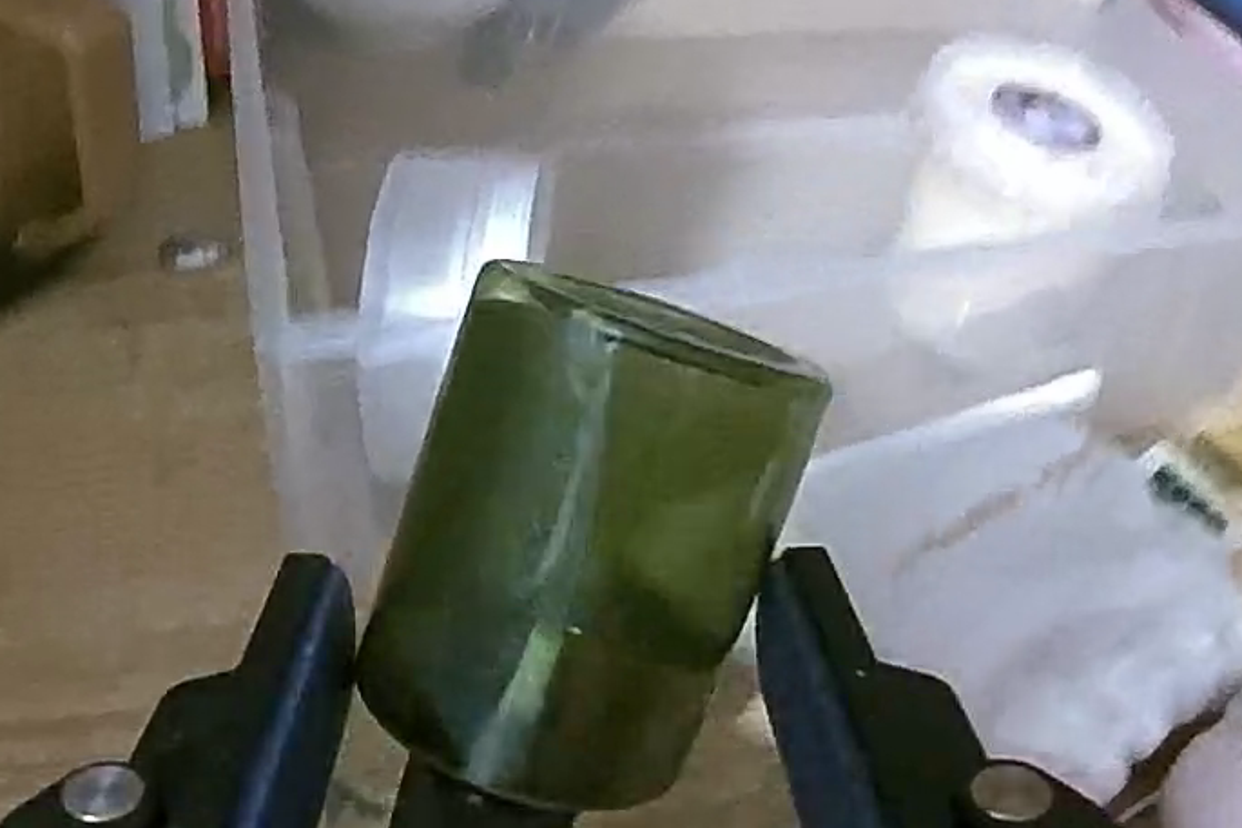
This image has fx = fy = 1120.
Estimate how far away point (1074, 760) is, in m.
0.165
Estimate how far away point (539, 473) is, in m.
0.099
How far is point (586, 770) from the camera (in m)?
0.099
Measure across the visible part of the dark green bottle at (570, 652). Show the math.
Actual size: about 3.5 cm
Endpoints: (380, 584), (708, 701)
Apparent size = sqrt((708 - 380)^2 + (701 - 584)^2) = 348 px
